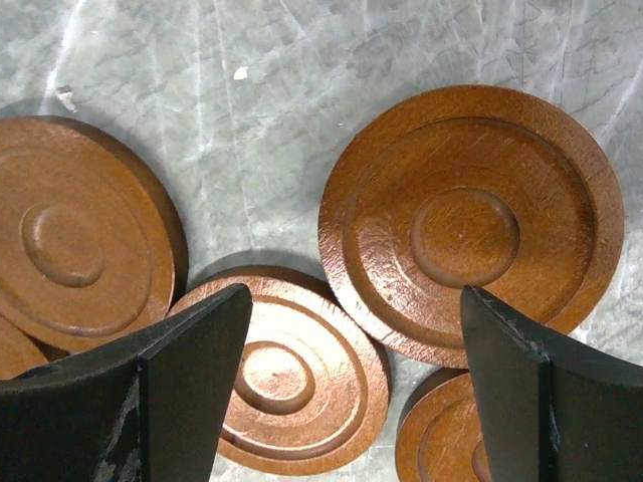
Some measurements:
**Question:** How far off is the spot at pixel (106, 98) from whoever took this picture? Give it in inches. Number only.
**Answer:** 7.2

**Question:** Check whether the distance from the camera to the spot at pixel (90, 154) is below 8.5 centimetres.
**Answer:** no

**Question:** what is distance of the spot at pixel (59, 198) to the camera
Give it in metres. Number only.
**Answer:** 0.197

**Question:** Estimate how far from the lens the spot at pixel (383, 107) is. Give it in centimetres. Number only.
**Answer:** 15.7

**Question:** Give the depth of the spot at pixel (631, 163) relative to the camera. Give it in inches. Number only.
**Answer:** 5.5

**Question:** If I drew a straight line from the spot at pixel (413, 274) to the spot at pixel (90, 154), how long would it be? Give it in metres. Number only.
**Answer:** 0.136

